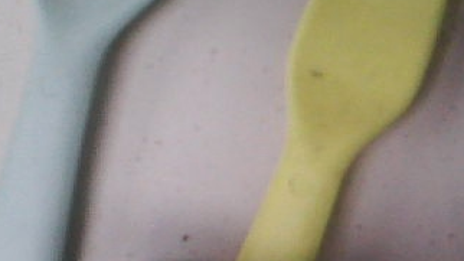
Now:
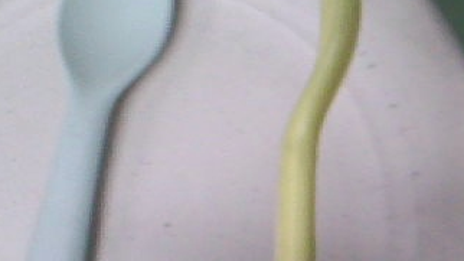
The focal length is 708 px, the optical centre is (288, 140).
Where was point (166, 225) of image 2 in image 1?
[180, 235]
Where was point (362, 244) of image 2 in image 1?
out of view
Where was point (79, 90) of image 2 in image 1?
[55, 28]
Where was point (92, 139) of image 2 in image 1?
[73, 103]
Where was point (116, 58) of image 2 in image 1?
out of view
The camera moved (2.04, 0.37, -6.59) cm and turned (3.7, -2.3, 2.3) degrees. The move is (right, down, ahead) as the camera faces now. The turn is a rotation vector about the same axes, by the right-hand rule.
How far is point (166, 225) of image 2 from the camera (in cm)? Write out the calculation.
In image 1: (180, 235)
Lens distortion: small
With the camera's turn undone = (180, 235) rotated by (-3.7, 2.3, -2.3) degrees = (213, 285)
Parallax in y = 285 − 225 = 60 px
Pixels from centre = 285 − 140 = 145 px
Depth = (focal length × move down − pixels from centre × move ahead) / parallax = (708 × 0.37 − 145 × (-6.59)) / 60 = (261.96 − (-955.55)) / 60 = 1217.51 / 60 = 20.3 cm
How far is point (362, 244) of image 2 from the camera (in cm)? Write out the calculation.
In image 1: out of view, so can't triangulate
Estimated depth ≈ 20.0 cm
